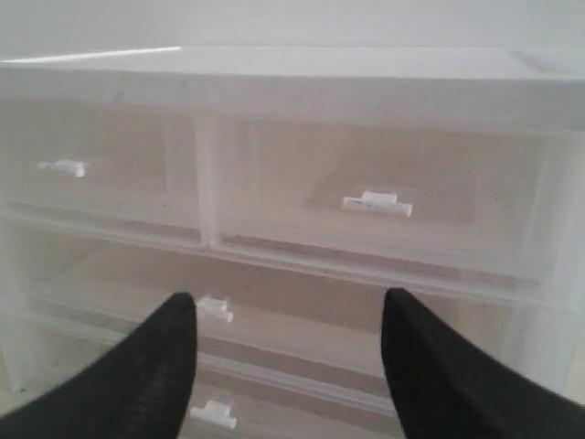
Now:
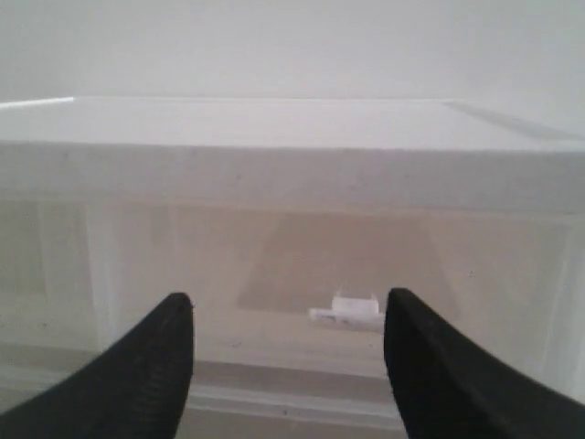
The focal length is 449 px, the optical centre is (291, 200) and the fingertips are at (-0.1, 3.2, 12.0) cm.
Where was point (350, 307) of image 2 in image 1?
[374, 197]
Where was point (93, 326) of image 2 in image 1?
[198, 209]
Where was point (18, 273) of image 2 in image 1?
[148, 169]
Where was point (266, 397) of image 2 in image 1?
[314, 263]
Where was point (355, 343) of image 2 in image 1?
[378, 229]
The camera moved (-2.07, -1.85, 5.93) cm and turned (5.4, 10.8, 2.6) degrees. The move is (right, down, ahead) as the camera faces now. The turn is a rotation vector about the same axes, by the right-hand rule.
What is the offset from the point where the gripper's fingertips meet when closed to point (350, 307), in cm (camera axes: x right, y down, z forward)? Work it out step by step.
Same point in image 1: (374, 197)
Lens distortion: small
With the camera's turn undone = (374, 197) rotated by (-5.4, -10.8, -2.6) degrees = (289, 237)
Disparity in y = 237 - 307 = -70 px
Pixels from centre = 237 - 200 = 37 px
Depth = (focal length × move down - pixels from centre × move ahead) / disparity = (449 × (-1.85) - 37 × 5.93) / (-70) = (-830.65 - 219.41) / (-70) = -1050.06 / (-70) = 15.0 cm
Right of the camera = (x - centre x) × depth / focal length = (350 - 291) × 15.0 / 449 = 2.0 cm
Down from the camera = (y - centre y) × depth / focal length = (307 - 200) × 15.0 / 449 = 3.6 cm
From the fingertips = (right, down, depth) - fingertips = (2.0, 3.6, 15.0) - (-0.1, 3.2, 12.0) = (2.1, 0.4, 3.0) cm
Between the fingers? no
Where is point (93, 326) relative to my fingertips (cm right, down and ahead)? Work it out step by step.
Same point in image 1: (198, 209)
Lens distortion: small
With the camera's turn undone = (198, 209) rotated by (-5.4, -10.8, -2.6) degrees = (105, 260)
Disparity in y = 260 - 326 = -66 px
Pixels from centre = 260 - 200 = 60 px
Depth = (focal length × move down - pixels from centre × move ahead) / disparity = (449 × (-1.85) - 60 × 5.93) / (-66) = (-830.65 - 355.8) / (-66) = -1186.45 / (-66) = 18.0 cm
Right of the camera = (x - centre x) × depth / focal length = (93 - 291) × 18.0 / 449 = -7.9 cm
Down from the camera = (y - centre y) × depth / focal length = (326 - 200) × 18.0 / 449 = 5.1 cm
From the fingertips = (right, down, depth) - fingertips = (-7.9, 5.1, 18.0) - (-0.1, 3.2, 12.0) = (-7.8, 1.9, 6.0) cm
Between the fingers? no
